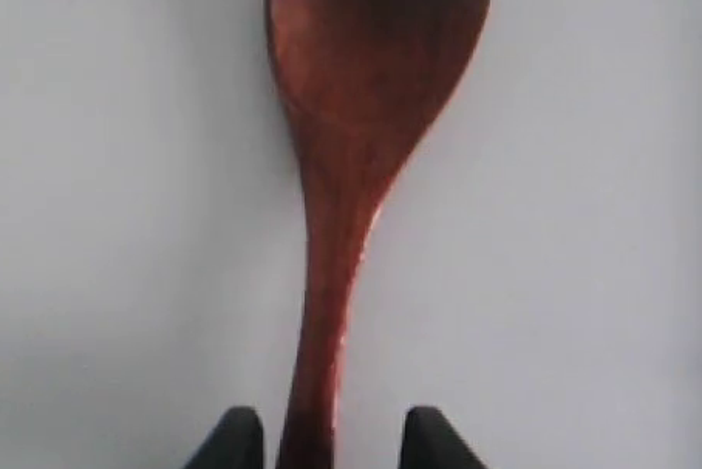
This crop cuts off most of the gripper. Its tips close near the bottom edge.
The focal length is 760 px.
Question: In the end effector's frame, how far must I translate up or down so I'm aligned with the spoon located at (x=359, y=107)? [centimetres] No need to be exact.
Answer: up: 5

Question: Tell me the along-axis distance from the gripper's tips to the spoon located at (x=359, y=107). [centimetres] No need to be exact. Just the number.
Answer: 3

